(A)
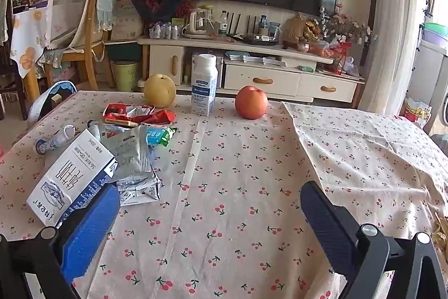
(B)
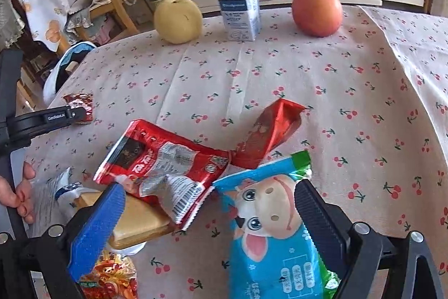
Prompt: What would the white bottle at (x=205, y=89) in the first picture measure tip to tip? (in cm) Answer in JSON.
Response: {"answer_cm": 14.0}

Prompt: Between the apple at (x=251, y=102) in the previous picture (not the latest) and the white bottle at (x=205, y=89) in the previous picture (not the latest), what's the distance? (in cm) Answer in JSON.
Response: {"answer_cm": 10.6}

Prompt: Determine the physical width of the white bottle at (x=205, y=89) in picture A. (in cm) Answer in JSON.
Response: {"answer_cm": 5.7}

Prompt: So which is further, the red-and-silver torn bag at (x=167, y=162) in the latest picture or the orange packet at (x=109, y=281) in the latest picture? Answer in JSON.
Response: {"answer": "red-and-silver torn bag"}

